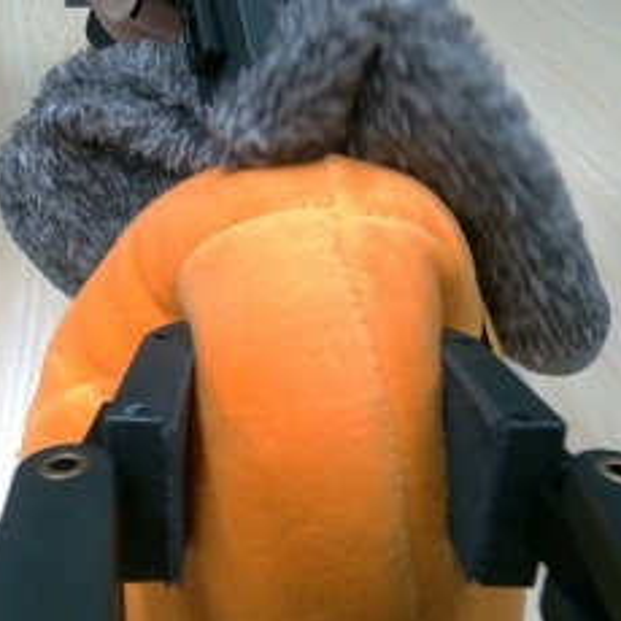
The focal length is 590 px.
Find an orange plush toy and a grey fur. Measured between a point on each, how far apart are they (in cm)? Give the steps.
Orange plush toy: at (330, 214), depth ≈ 10.0 cm
Grey fur: at (376, 87), depth ≈ 10.2 cm
Difference in the image plane ≈ 2.4 cm
Depth difference = 10.2 - 10.0 = 0.2 cm
Straight-line distance = sqrt(difference in the image plane^2 + depth difference^2) = sqrt(2.4^2 + 0.2^2) = 2.4 cm
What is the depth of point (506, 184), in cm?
10.5
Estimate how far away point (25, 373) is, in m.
0.225
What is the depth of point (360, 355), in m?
0.077
